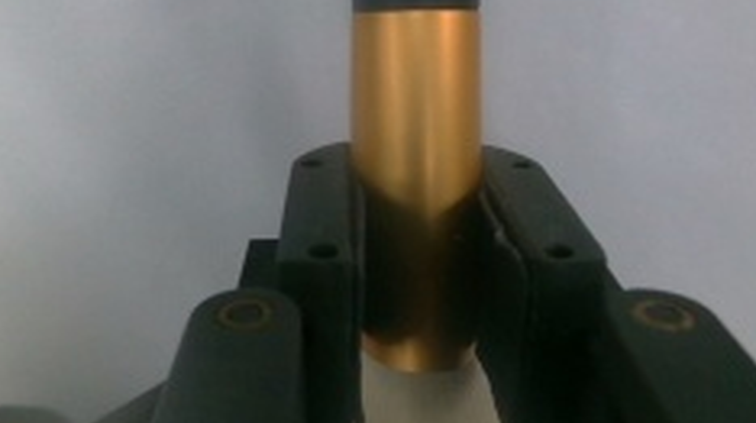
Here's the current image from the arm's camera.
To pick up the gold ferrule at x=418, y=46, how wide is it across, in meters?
0.012
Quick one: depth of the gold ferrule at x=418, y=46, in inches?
2.8
